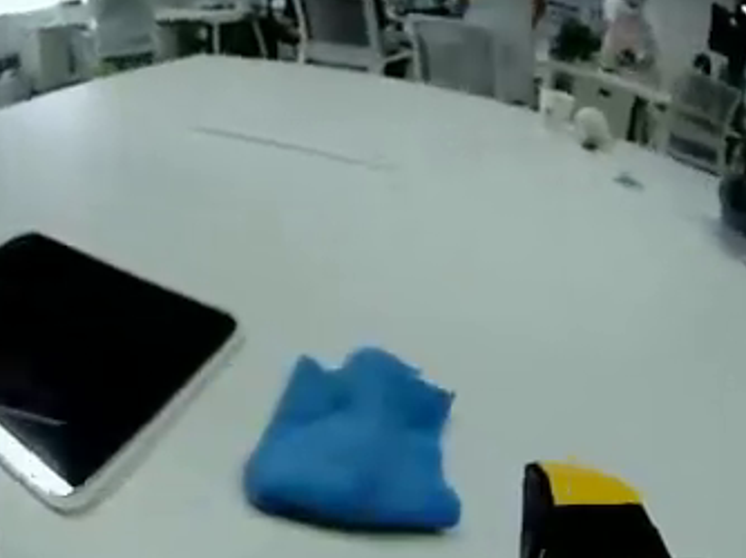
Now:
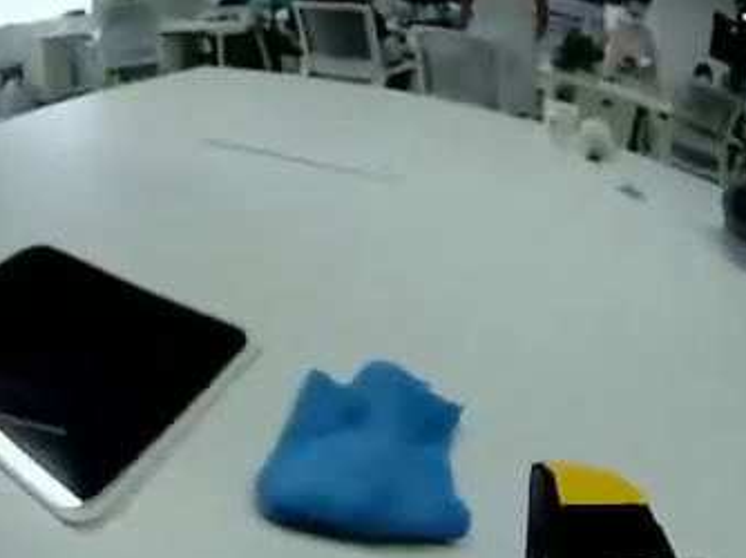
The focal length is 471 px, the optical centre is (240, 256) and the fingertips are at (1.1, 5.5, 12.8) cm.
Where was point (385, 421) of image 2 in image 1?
[374, 407]
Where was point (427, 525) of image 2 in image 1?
[416, 513]
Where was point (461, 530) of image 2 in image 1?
[451, 519]
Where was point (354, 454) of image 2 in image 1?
[342, 441]
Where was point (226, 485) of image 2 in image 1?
[215, 472]
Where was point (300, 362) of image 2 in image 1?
[289, 349]
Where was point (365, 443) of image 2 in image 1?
[353, 429]
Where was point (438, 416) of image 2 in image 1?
[428, 403]
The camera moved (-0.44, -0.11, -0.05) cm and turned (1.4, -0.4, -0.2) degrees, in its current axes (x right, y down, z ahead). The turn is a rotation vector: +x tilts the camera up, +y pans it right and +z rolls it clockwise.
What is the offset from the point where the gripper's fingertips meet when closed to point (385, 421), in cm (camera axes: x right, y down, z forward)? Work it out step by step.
Same point in image 1: (374, 407)
Lens distortion: too large to triangulate
Depth: about 21.3 cm
Right of the camera: about 7.1 cm
Down from the camera: about 8.1 cm
From the fingertips = (right, down, depth) - fingertips = (7.1, 8.1, 21.3) - (1.1, 5.5, 12.8) = (6.0, 2.6, 8.5) cm
Between the fingers? no
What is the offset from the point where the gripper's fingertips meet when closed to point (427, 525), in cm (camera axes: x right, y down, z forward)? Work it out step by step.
Same point in image 1: (416, 513)
Lens distortion: too large to triangulate
Depth: about 16.7 cm
Right of the camera: about 8.0 cm
Down from the camera: about 11.6 cm
From the fingertips = (right, down, depth) - fingertips = (8.0, 11.6, 16.7) - (1.1, 5.5, 12.8) = (6.9, 6.1, 3.9) cm
Between the fingers? no
